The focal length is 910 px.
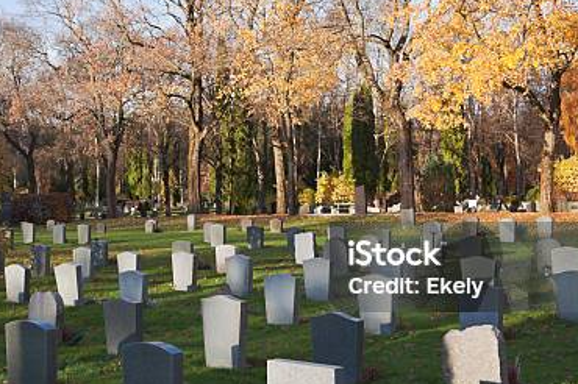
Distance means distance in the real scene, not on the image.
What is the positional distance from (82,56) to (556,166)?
78.3 feet

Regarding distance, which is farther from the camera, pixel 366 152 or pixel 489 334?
pixel 366 152

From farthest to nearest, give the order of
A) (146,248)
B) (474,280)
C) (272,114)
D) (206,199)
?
(206,199), (272,114), (146,248), (474,280)

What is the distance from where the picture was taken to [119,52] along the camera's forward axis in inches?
1671

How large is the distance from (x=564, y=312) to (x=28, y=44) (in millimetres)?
39415

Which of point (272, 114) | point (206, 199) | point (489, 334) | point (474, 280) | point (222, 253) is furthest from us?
point (206, 199)

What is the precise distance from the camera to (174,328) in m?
13.6

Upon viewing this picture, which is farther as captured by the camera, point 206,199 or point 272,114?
point 206,199

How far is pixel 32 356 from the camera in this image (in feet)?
28.9

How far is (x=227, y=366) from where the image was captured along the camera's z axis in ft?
35.2

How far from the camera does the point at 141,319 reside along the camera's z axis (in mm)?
11327

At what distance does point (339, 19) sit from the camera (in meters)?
32.9

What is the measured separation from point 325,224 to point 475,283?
1711 centimetres

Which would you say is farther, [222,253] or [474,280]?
[222,253]

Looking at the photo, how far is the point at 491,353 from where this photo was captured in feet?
30.1

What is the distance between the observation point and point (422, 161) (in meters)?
59.5

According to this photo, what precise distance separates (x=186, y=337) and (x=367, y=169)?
128ft

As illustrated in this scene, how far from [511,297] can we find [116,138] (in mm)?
33272

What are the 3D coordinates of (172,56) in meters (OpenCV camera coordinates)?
(-4.87, -5.66, 37.73)

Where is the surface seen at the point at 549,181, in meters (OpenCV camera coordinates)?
(8.65, -0.35, 30.74)

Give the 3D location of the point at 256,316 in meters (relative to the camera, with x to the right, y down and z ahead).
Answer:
(-0.51, 1.95, 14.38)

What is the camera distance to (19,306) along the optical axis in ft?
50.9

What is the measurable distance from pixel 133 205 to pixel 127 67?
23.6 m
